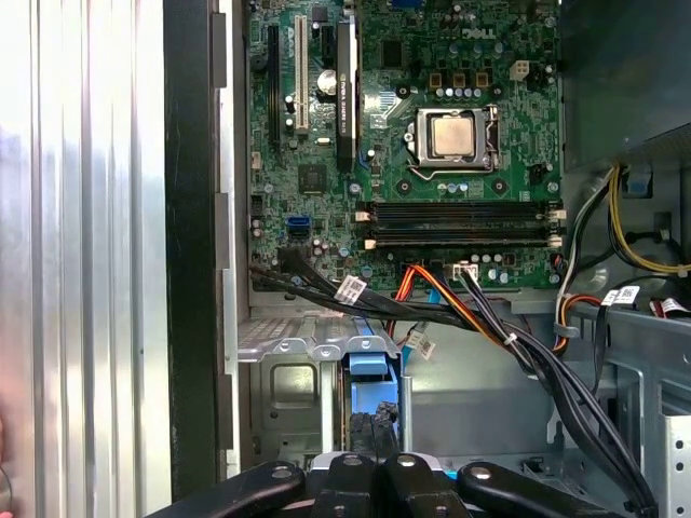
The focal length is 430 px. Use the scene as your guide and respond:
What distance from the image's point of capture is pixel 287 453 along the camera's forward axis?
34.1cm

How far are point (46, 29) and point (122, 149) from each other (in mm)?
113

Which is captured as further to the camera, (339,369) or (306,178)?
(306,178)

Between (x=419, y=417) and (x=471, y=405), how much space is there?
45 millimetres

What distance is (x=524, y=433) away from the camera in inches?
14.02

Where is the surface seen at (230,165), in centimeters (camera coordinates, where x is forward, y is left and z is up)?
(18.0, 4.9, 4.1)

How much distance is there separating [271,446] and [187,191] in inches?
9.65

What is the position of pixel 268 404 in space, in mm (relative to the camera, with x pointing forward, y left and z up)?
(343, 62, -113)

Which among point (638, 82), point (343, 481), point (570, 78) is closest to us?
point (343, 481)

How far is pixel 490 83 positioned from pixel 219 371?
0.297 m

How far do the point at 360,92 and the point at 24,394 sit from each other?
351mm

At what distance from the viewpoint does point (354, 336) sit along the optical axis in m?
0.210

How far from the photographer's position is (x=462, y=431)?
0.354 metres

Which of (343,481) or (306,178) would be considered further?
(306,178)

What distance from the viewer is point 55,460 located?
34.3 centimetres

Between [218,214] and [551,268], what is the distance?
0.892 feet

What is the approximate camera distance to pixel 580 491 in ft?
1.034

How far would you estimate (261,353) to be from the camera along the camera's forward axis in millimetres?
195

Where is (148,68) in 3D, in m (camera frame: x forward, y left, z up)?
(0.344, 0.161, 0.159)

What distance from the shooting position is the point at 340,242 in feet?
1.087

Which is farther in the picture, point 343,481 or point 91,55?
point 91,55

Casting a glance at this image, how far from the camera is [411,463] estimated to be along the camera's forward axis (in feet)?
0.370

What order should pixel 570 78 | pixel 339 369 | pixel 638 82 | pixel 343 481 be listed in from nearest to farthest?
pixel 343 481 → pixel 339 369 → pixel 638 82 → pixel 570 78
